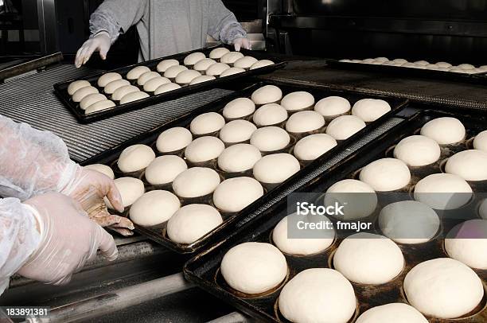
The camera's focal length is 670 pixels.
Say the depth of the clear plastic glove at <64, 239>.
I'd estimate 93.0 cm.

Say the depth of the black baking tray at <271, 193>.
I'd estimate 110.2 cm.

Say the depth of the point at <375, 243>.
I'd estimate 102.8 cm.

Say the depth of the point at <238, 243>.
I'd estimate 104.0 cm.

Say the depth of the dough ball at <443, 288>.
I'd estimate 94.0 cm.

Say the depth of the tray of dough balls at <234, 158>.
I'd estimate 131.1 cm.

